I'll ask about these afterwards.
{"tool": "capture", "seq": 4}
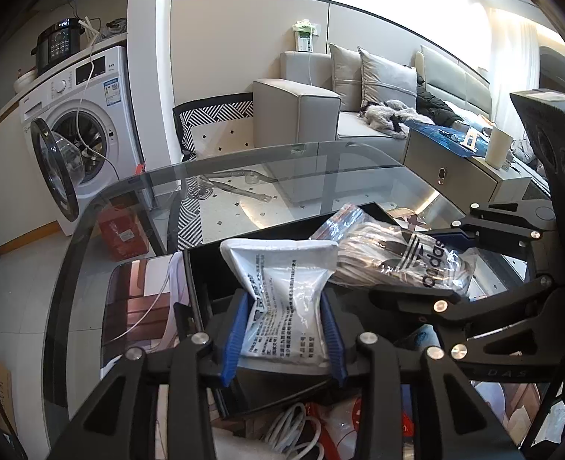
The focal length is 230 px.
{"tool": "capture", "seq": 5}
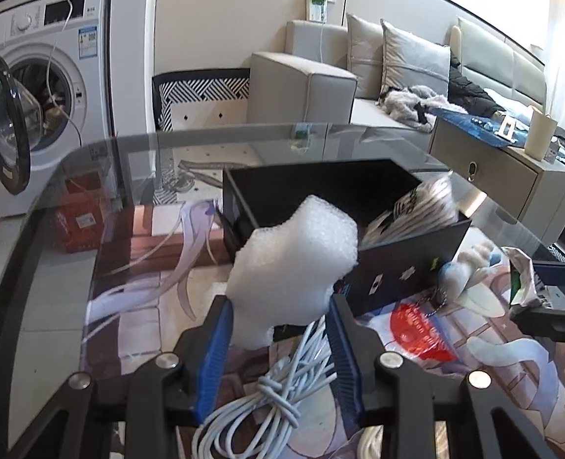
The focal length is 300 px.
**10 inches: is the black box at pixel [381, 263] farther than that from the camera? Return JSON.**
{"value": false}

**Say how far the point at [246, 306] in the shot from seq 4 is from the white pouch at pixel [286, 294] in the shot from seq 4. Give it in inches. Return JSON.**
{"value_in": 0.9}

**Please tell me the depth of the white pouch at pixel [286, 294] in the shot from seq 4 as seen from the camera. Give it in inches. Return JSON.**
{"value_in": 4.7}

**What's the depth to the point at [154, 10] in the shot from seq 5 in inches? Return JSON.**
{"value_in": 43.4}

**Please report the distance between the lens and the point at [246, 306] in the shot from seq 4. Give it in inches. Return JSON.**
{"value_in": 4.4}

